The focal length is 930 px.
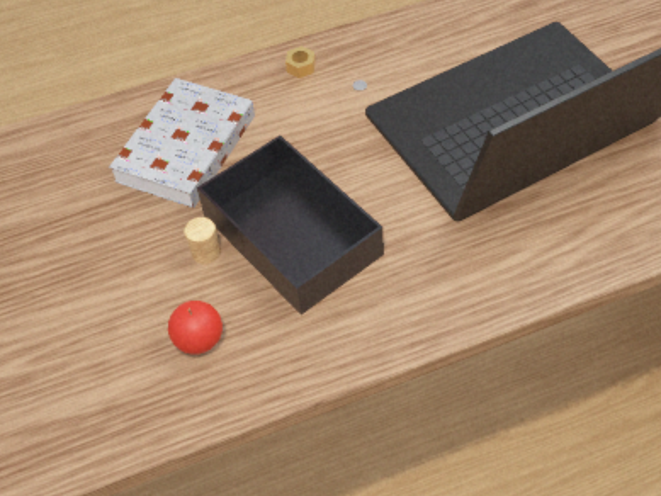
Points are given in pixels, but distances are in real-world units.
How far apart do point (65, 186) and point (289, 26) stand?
4.531 ft

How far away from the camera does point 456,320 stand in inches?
42.28

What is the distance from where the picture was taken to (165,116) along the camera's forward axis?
49.14 inches

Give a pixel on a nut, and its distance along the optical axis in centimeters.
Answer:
[299,67], 130.3 centimeters

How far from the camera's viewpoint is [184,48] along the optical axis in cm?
245.9

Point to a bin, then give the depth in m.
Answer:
[291, 223], 1.166 m

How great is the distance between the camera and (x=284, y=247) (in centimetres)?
114.5

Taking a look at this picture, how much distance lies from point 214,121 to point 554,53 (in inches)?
19.08

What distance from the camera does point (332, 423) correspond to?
5.937 feet

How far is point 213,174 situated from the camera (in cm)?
121.4

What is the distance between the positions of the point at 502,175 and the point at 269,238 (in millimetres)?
293

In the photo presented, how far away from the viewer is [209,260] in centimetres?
113.6

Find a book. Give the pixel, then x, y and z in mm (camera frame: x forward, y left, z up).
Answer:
(182,141), at (1220, 192, 138)

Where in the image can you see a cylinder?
(203, 240)

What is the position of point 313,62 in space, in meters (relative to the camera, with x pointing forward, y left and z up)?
(1.314, 0.024, 0.261)

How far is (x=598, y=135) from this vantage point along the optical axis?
115.3cm

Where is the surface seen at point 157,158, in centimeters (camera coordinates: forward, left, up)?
(120.5, 22.2, 11.4)

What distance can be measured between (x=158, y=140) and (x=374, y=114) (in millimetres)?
287
